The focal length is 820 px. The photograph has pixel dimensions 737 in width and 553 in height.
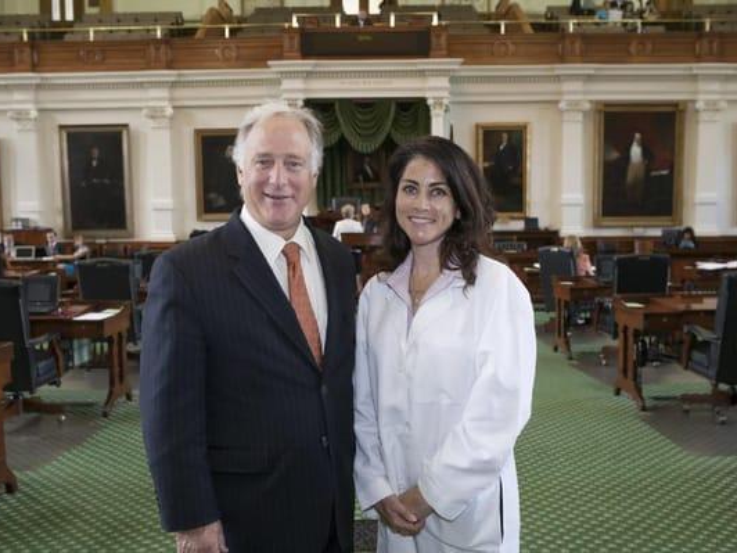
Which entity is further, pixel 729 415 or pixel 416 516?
pixel 729 415

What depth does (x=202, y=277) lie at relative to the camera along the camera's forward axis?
2078 mm

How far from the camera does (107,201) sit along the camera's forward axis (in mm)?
16561

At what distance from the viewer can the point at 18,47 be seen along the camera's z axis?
15928 millimetres

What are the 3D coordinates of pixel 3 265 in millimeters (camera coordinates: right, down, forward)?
(-4708, -143, 10492)

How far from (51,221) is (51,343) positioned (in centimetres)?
1098

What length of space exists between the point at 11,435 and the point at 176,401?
509 cm

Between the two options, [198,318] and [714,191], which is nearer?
[198,318]

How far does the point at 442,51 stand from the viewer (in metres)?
15.6

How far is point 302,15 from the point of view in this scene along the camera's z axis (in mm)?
17309

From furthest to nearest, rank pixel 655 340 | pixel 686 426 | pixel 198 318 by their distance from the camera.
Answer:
1. pixel 655 340
2. pixel 686 426
3. pixel 198 318

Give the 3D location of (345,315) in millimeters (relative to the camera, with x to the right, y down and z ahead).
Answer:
(-64, 108, 2290)

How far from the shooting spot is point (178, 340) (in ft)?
6.60

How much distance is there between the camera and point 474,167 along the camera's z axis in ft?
7.62

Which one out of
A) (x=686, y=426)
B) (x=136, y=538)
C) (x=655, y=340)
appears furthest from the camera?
(x=655, y=340)

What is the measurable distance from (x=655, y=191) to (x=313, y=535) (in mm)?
15724

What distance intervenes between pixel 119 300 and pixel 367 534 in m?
4.88

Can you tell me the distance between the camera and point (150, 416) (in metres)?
2.04

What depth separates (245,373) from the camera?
82.0 inches

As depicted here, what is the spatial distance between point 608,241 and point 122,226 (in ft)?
31.8

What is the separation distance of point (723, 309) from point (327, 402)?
15.1 feet

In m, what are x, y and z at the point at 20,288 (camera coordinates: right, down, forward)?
(-2.54, 0.09, 5.94)
